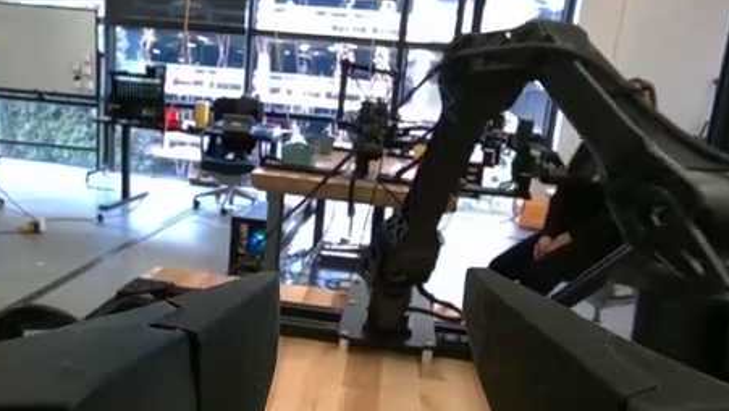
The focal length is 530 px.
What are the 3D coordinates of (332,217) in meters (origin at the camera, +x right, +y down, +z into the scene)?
(-0.209, 0.075, 3.261)

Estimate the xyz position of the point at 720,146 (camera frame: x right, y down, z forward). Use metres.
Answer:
(0.412, -0.069, 0.639)

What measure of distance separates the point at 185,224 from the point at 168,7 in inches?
77.26

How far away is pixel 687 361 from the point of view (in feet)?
1.069

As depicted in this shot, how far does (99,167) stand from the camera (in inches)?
178.70

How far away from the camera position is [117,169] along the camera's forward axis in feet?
14.984

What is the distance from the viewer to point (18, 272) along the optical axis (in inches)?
108.33

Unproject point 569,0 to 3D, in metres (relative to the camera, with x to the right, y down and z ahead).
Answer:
(1.688, -1.695, 4.450)

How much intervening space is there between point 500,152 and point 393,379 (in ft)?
6.524

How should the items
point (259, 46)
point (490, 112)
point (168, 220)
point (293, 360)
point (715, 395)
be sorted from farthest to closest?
point (259, 46) > point (168, 220) > point (293, 360) > point (490, 112) > point (715, 395)

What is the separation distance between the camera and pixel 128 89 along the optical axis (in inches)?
161.44

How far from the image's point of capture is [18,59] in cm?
436.9

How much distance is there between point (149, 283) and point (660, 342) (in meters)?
0.664

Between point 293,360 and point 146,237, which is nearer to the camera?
point 293,360

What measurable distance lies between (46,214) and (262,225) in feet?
7.301

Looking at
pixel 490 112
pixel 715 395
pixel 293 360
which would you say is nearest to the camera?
pixel 715 395

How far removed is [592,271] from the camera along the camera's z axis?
0.690 metres

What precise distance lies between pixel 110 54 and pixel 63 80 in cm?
46.6

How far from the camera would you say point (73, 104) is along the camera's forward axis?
4.437 m

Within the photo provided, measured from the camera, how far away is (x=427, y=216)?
2.043ft

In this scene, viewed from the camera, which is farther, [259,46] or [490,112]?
[259,46]

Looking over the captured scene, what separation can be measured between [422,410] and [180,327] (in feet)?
1.827
